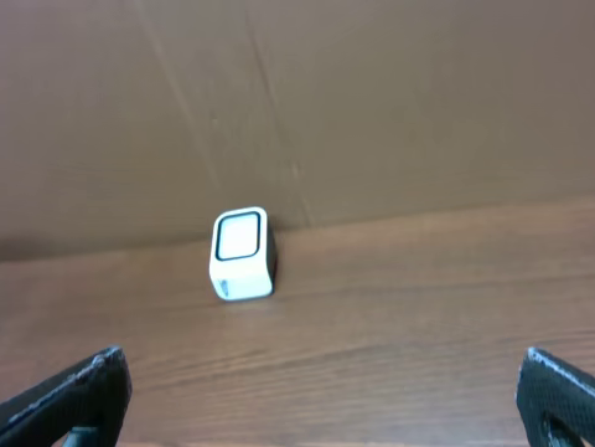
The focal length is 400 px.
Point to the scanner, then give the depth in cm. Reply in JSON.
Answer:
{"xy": [241, 253], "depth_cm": 61.0}

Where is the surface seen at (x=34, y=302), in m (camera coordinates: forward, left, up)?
(0.774, 0.489, -0.147)

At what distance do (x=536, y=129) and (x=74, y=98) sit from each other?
0.71 meters

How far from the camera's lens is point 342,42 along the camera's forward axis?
0.54 m

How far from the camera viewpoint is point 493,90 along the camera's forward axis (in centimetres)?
53.8

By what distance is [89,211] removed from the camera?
814 millimetres

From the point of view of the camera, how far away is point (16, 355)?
0.67 metres

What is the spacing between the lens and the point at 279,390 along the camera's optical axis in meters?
0.49

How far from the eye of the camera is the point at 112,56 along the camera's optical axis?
1.981 ft

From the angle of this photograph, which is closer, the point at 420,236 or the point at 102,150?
the point at 420,236

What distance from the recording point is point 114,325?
2.174 ft

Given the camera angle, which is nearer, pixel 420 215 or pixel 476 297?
pixel 476 297

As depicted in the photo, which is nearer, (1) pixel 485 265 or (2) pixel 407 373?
(2) pixel 407 373

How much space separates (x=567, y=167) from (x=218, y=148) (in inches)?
21.55

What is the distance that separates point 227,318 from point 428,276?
0.30 m

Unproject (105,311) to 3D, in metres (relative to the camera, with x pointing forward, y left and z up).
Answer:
(0.697, 0.322, -0.148)

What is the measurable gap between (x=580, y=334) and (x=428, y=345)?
0.17 metres

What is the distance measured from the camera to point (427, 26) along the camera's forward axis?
50.5 cm

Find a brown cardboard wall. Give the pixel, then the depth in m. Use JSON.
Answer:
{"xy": [423, 101], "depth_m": 0.565}
